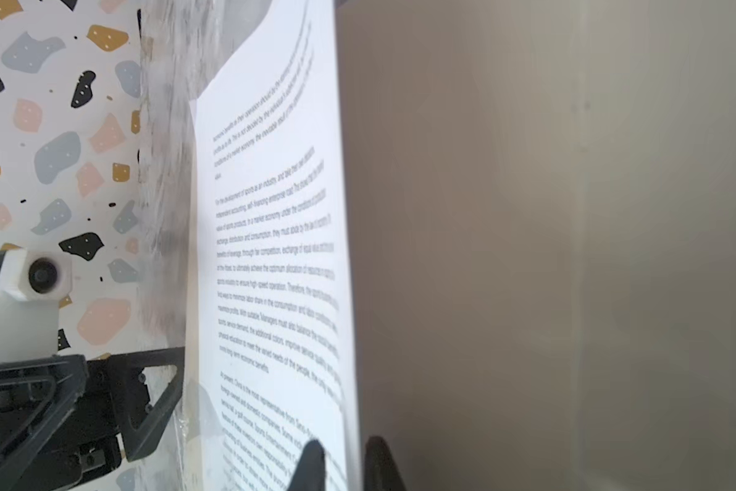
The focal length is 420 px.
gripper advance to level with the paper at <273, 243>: 2.7 inches
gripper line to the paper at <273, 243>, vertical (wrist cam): 0.6 inches up
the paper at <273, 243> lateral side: left
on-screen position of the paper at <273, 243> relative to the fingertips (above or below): above
